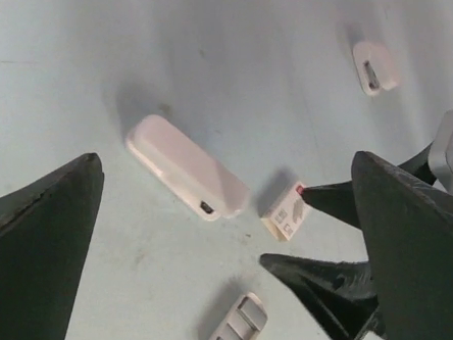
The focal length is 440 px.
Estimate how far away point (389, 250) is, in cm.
11.5
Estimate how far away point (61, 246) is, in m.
0.113
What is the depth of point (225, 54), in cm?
44.1
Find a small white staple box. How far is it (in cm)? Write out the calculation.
Position in the image: (283, 220)
Edges: (276, 200), (302, 222)
Size in pixels = √((302 − 276)² + (222 − 200)²) = 34 px
Real size ≈ 3.4 cm
Distance from the camera = focal length × real size / size in pixels = 440 × 3.4 / 34 = 44.0 cm
